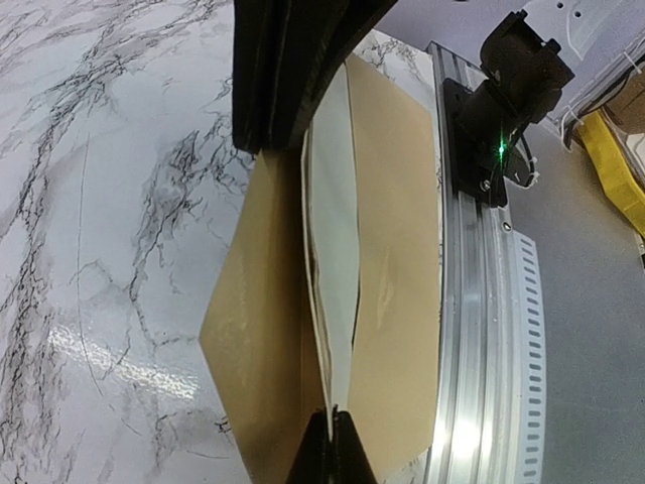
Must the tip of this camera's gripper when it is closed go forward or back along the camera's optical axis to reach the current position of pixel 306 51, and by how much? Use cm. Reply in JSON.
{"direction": "back", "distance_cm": 2.6}

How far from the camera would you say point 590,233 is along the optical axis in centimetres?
38.8

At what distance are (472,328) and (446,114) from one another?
0.798ft

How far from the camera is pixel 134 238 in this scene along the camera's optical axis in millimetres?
188

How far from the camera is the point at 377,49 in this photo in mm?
378

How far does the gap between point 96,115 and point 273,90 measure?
23.0 cm

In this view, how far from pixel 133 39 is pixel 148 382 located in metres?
0.316

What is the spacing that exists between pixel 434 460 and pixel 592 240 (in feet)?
1.276

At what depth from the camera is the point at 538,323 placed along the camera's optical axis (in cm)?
27.6

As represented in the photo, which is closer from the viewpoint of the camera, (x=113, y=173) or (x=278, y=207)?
(x=278, y=207)

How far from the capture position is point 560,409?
24.3 centimetres

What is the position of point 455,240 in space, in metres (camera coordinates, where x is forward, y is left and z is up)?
(0.278, -0.108, 0.007)

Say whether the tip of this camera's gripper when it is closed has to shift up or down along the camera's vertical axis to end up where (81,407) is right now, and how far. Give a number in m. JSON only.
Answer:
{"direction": "down", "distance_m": 0.033}

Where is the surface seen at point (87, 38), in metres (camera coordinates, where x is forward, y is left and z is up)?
(0.242, 0.248, 0.215)

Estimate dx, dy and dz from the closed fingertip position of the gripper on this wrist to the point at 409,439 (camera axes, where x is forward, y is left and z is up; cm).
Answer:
(9.4, -5.0, -6.6)

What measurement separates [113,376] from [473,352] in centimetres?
24.3

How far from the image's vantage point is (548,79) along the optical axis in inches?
9.20

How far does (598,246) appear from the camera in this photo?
1.262 feet

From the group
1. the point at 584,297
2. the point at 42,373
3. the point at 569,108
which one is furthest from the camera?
the point at 569,108

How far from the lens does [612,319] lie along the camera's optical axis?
13.03 inches

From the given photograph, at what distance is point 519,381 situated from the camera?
240mm

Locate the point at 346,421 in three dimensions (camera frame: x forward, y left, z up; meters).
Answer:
(0.083, -0.005, -0.046)

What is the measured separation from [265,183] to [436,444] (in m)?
0.205

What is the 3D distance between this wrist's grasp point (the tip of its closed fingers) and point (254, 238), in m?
0.060

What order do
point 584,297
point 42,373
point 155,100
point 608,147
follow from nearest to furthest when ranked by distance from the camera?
point 42,373
point 155,100
point 584,297
point 608,147

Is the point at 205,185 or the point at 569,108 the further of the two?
the point at 569,108

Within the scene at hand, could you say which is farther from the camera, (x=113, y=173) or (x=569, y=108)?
(x=569, y=108)
